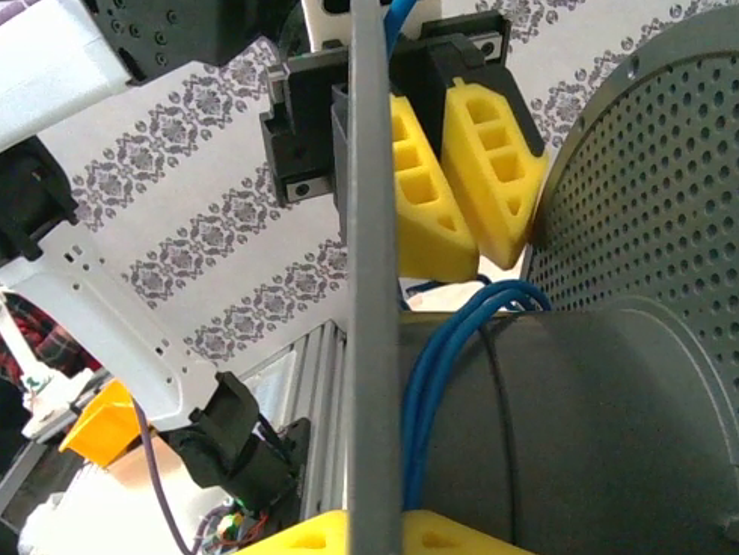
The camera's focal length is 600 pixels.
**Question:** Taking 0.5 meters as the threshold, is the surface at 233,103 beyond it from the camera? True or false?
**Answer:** true

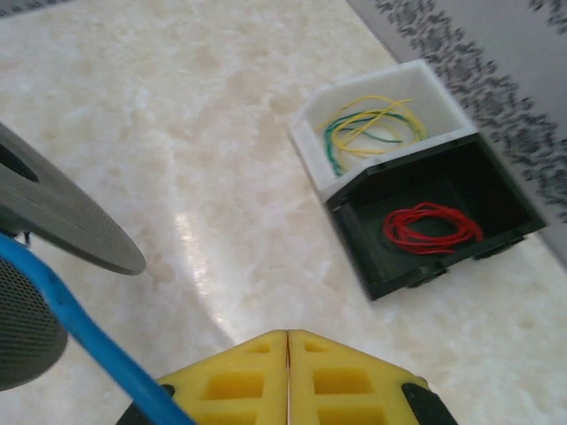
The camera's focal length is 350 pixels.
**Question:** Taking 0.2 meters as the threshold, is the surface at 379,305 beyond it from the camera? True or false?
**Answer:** true

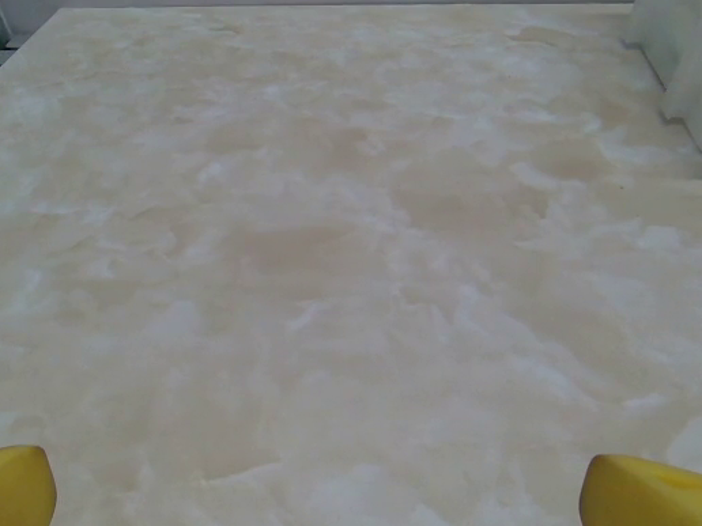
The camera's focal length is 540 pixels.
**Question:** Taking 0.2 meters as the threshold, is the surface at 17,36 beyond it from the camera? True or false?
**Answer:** true

